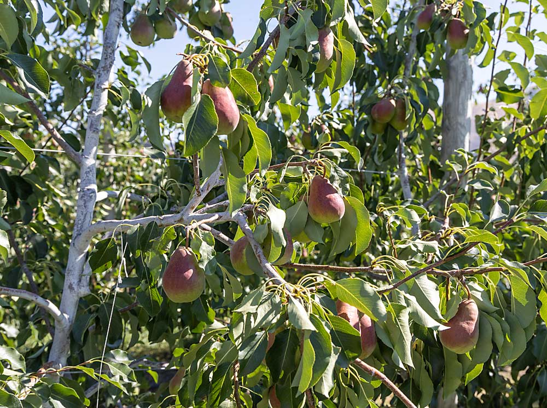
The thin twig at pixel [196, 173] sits 137.5 cm from the camera.
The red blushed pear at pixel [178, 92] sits 115.7 cm from the camera.
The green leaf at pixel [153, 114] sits 115.6 cm from the camera.
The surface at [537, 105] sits 185.1 cm from the camera.
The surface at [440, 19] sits 204.1 cm from the camera.
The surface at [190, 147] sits 111.5 cm from the camera.
